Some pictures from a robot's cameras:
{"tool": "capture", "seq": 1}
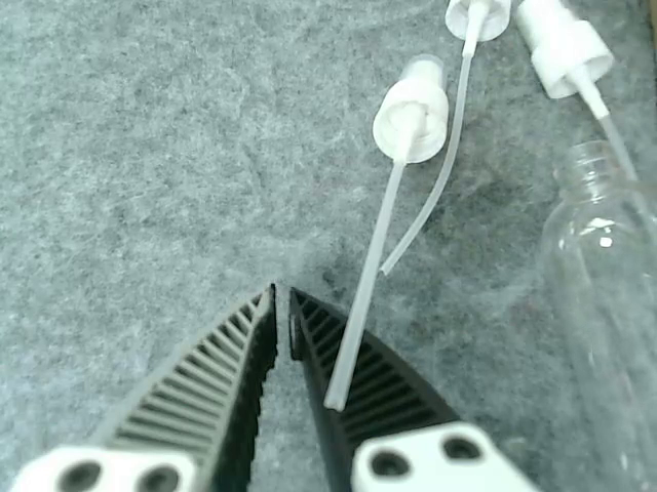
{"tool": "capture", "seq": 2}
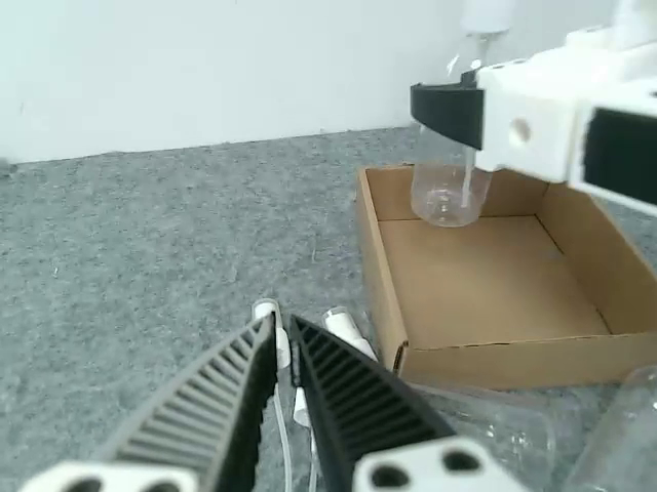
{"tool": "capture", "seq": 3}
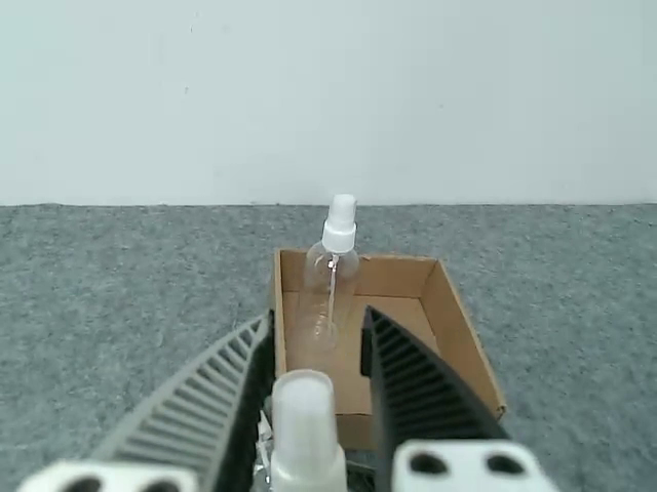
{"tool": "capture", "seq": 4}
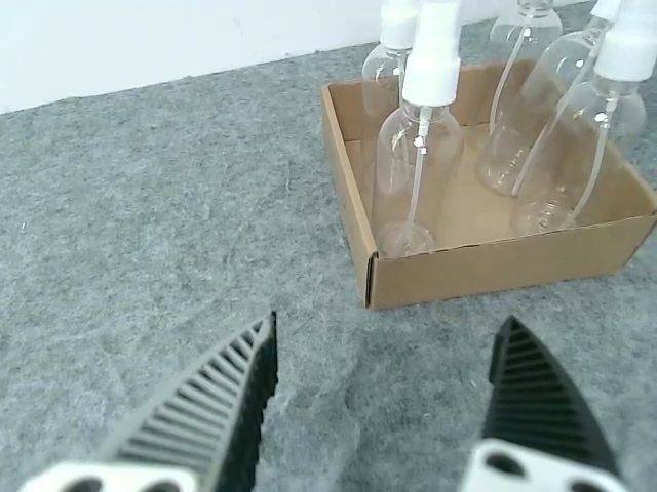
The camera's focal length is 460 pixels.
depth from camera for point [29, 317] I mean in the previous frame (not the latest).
17 in.

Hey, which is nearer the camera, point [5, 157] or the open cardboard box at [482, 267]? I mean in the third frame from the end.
The open cardboard box at [482, 267].

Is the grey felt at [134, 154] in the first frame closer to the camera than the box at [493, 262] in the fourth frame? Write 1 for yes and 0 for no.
1

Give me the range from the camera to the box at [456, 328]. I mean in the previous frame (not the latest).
17 in.

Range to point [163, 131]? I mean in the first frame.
6 in.

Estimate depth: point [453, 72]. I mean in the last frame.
8 in.

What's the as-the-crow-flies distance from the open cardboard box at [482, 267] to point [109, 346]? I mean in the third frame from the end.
12 in.

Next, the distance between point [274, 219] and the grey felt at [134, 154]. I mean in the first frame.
2 in.

